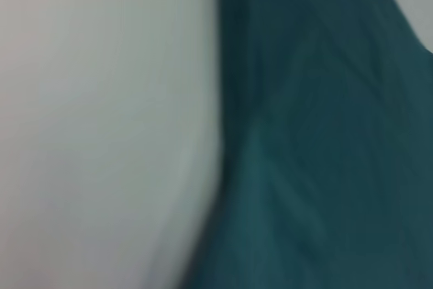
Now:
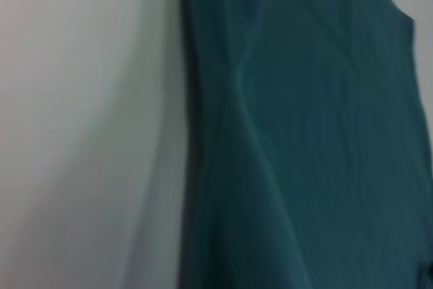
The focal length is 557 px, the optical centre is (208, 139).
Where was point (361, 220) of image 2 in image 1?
[396, 257]
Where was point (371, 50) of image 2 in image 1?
[402, 93]
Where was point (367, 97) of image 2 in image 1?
[398, 138]
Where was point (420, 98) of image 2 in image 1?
out of view
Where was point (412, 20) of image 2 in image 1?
out of view
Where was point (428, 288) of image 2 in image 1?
out of view
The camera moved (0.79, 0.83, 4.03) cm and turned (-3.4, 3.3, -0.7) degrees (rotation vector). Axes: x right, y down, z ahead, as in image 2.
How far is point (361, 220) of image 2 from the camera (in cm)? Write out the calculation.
In image 1: (396, 257)
Lens distortion: small
With the camera's turn undone = (396, 257) rotated by (3.4, -3.3, 0.7) degrees = (358, 223)
Disparity in x = 358 - 361 = -3 px, too small to triangulate
Estimated depth: about 43.9 cm
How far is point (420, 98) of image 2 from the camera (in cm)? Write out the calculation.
In image 1: out of view, so can't triangulate
Estimated depth: about 76.1 cm
